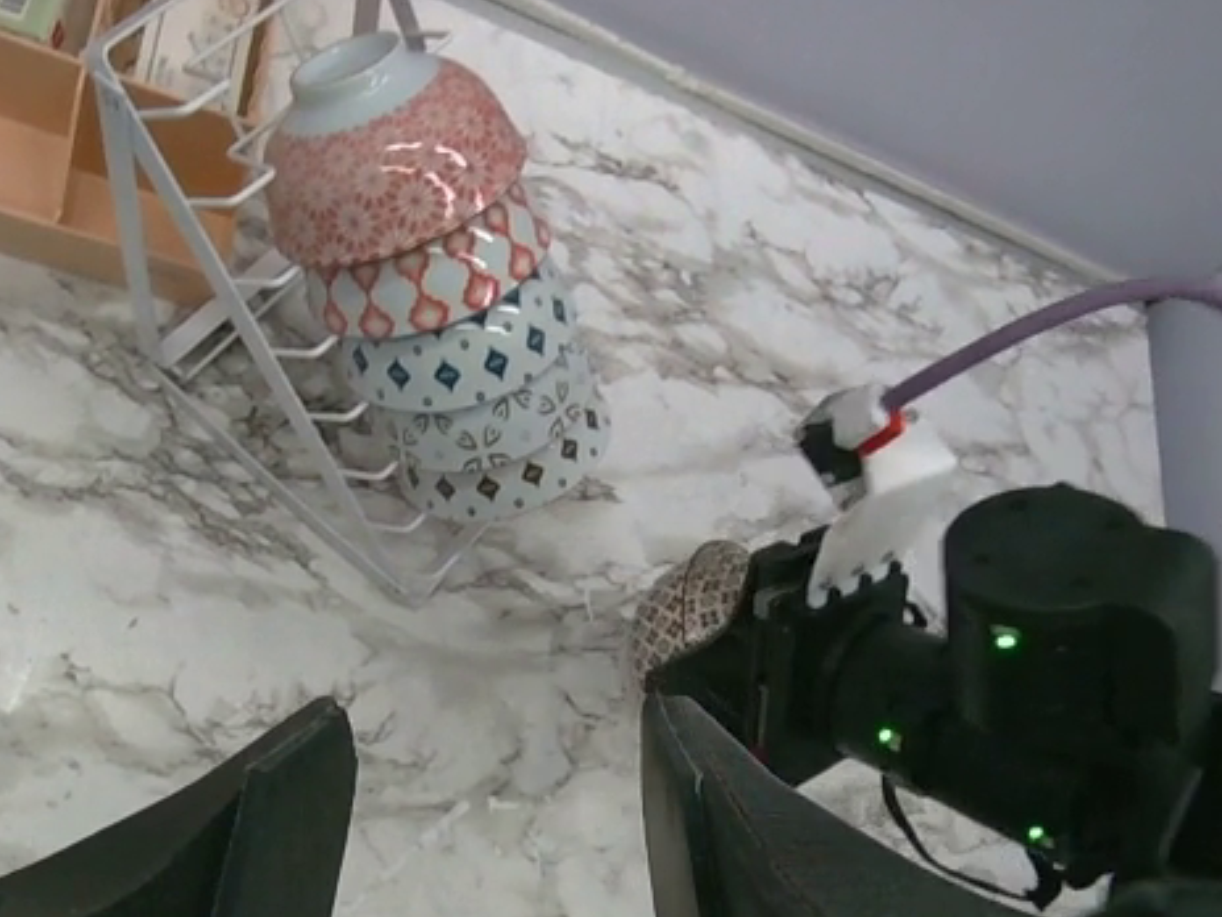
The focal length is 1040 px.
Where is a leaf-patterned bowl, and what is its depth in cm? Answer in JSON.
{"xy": [499, 430], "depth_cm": 47.6}
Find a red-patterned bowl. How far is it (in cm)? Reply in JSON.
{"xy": [393, 146], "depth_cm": 39.3}
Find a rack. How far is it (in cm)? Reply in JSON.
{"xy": [335, 488], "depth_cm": 51.8}
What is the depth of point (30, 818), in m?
0.485
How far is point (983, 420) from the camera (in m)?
0.842
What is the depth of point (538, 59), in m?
0.723
